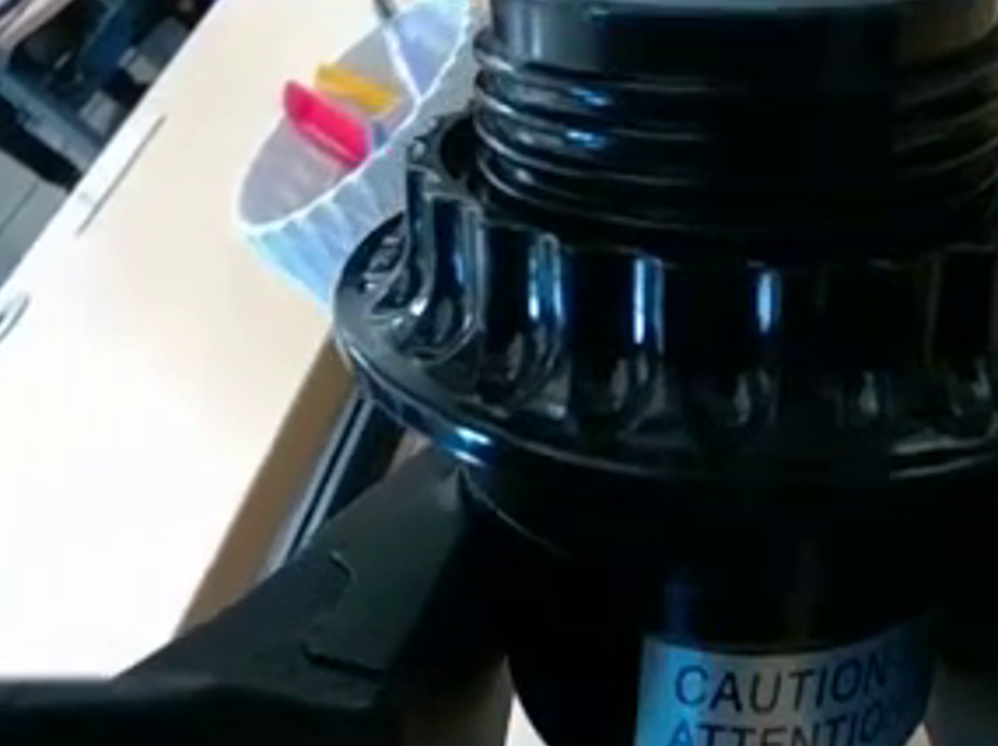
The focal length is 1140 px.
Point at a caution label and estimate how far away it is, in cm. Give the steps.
Position in the image: (768, 737)
Opposite edges: (638, 740), (914, 725)
Apparent size = sqrt((914 - 638)^2 + (740 - 725)^2) = 276 px
Actual size ≈ 2.1 cm
Depth = focal length * actual size / apparent size = 1140 * 2.1 / 276 = 8.7 cm
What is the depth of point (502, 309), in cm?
7.6
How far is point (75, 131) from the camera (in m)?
3.48
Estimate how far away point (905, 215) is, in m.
0.07
